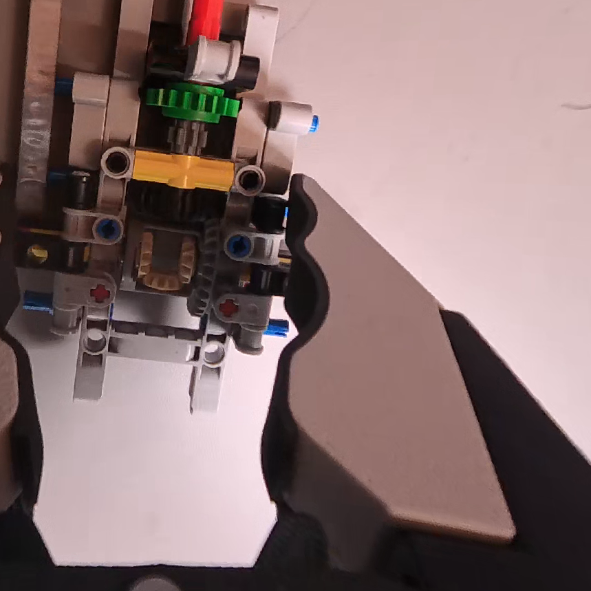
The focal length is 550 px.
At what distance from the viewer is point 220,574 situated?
0.06 m

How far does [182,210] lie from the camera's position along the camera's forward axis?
13.6 centimetres

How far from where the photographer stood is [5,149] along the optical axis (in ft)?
0.43

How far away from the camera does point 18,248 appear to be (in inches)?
4.89

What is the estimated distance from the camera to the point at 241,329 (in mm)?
148

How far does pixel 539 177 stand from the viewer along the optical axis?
19.7cm
